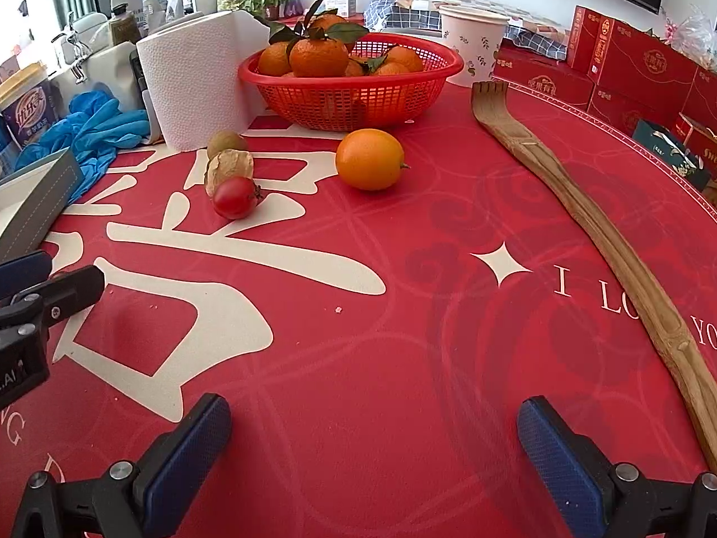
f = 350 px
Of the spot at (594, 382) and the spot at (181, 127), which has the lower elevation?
the spot at (594, 382)
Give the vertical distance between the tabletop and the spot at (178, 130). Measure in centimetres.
about 2.0 cm
